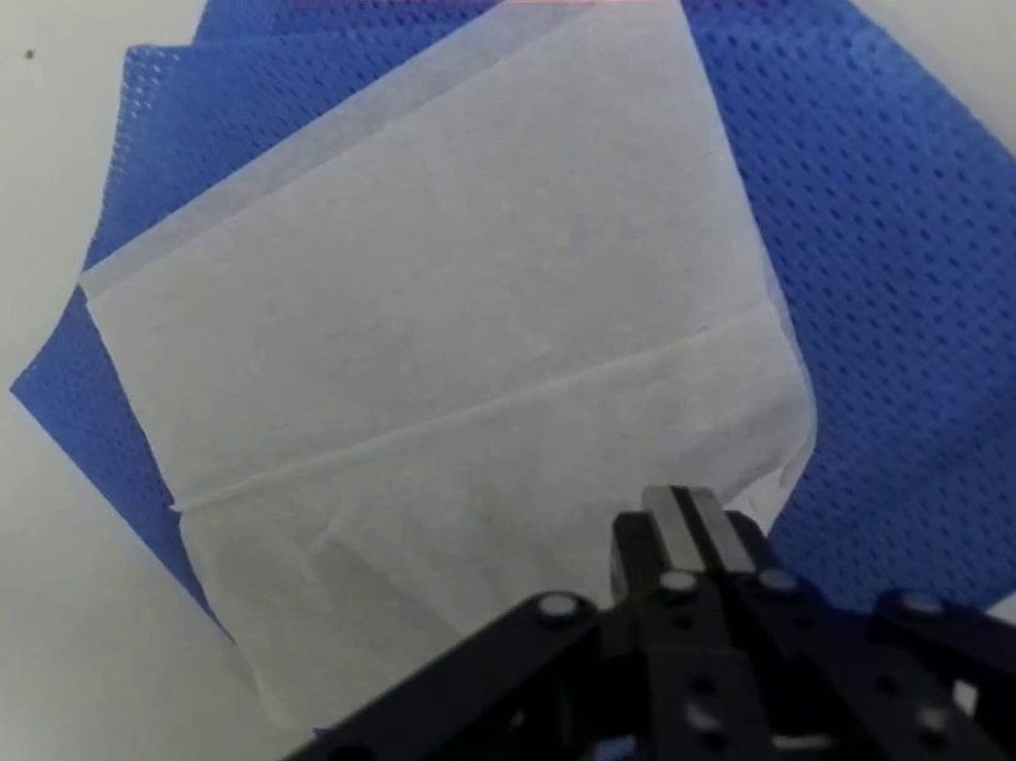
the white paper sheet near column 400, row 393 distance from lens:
20.9 centimeters.
